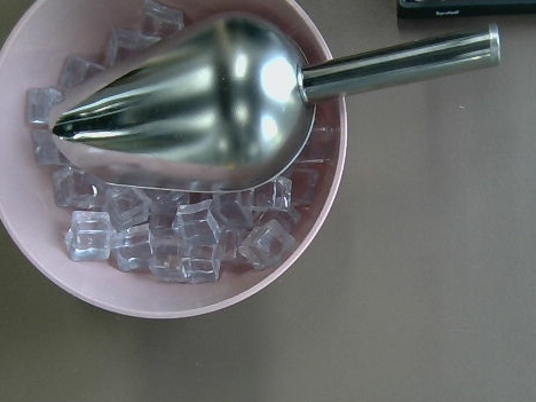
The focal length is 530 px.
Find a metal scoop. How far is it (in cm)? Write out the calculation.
Position in the image: (207, 112)
Opposite edges: (241, 15), (305, 142)
Span in pixels = √((305 - 241)² + (142 - 15)²) = 142 px
Real span ≈ 7.1 cm
Distance from the camera = focal length × real span / span in pixels = 530 × 7.1 / 142 = 26.5 cm
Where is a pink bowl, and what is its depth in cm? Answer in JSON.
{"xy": [70, 21], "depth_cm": 30.7}
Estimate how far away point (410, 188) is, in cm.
37.6
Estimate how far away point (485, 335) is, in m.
0.374
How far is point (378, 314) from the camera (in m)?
0.377
